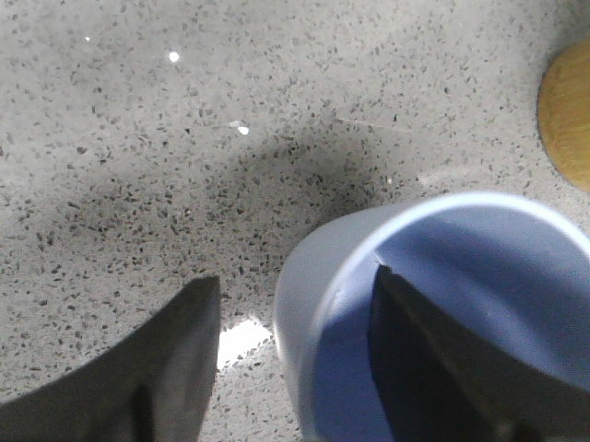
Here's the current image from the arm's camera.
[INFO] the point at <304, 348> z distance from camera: 8.9 cm
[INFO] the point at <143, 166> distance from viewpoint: 18.2 cm
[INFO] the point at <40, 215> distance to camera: 17.3 cm
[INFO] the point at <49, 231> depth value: 17.4 cm
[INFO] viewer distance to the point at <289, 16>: 19.7 cm
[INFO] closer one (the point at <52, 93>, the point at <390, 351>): The point at <390, 351>
